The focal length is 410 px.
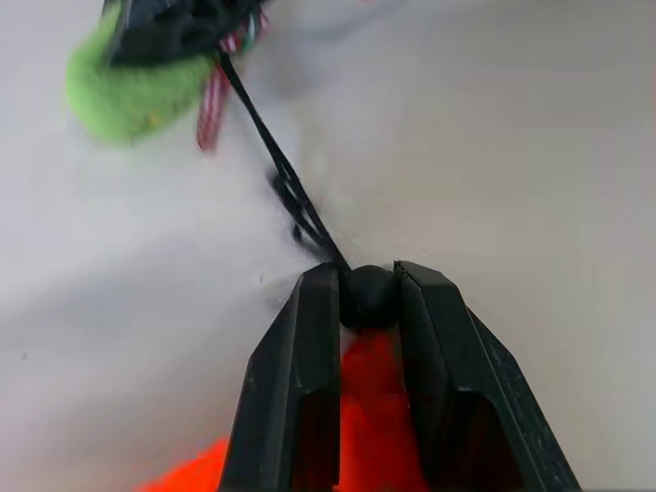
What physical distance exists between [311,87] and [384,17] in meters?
0.04

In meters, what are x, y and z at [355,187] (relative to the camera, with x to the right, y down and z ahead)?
(0.008, -0.017, 0.117)

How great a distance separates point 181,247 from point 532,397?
0.09 m

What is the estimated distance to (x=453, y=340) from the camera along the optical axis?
0.07m

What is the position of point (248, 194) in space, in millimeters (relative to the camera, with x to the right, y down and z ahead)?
(-23, -16, 119)

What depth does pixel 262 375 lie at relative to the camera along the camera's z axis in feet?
0.21

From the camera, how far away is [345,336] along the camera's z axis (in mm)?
98

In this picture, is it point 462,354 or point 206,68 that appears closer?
point 462,354

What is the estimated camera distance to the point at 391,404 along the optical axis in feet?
0.28

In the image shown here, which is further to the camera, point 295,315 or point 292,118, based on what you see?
point 292,118

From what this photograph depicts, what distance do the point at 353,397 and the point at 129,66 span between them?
10.6 centimetres

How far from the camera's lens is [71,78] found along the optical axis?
11.2 cm

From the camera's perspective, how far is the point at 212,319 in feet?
0.35

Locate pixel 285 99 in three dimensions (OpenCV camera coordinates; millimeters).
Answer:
(-14, -48, 132)

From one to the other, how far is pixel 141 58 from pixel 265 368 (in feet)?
0.31

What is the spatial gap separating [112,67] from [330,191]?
6.9 centimetres

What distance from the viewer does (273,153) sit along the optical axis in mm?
124

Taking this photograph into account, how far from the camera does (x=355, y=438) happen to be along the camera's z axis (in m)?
0.08

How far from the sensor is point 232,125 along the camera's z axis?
129mm

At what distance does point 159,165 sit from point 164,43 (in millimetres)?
35

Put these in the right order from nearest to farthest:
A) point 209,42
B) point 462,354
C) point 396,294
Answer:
point 462,354 < point 396,294 < point 209,42

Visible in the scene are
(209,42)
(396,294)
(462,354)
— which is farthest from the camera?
(209,42)

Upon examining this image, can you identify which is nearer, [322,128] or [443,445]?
[443,445]
